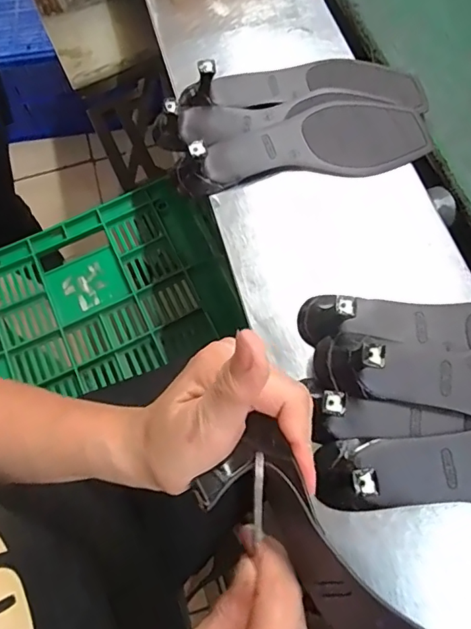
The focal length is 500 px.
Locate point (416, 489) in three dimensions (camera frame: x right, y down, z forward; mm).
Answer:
(130, 124, 374)

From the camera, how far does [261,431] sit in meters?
0.254

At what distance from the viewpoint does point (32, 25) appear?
134.6 centimetres

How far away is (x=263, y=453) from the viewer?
24.9cm

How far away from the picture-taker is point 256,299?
44.2cm

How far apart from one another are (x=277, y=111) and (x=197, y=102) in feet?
0.277

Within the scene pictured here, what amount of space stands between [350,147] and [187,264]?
0.297 meters

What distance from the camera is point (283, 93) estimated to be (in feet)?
1.654

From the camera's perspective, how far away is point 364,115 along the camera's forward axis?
0.490 m

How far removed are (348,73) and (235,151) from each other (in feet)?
0.507

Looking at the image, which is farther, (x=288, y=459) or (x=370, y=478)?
(x=370, y=478)

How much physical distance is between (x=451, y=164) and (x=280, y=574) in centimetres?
41.6

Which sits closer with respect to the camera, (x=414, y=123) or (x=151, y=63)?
(x=414, y=123)

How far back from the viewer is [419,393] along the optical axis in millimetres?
395

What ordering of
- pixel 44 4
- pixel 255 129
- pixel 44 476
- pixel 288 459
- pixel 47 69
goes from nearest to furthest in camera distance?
pixel 288 459, pixel 44 476, pixel 255 129, pixel 44 4, pixel 47 69

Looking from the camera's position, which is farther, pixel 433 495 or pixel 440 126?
pixel 440 126

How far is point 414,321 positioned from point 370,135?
0.637 feet

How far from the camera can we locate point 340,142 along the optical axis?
485 millimetres

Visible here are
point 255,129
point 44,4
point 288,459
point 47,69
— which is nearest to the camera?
point 288,459

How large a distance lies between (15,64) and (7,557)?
1.433 m

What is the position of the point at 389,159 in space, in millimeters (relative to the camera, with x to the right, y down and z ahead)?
(150, -153, 482)

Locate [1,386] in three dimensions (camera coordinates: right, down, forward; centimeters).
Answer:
(-15.0, 4.5, 32.0)

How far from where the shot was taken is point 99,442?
0.271 meters
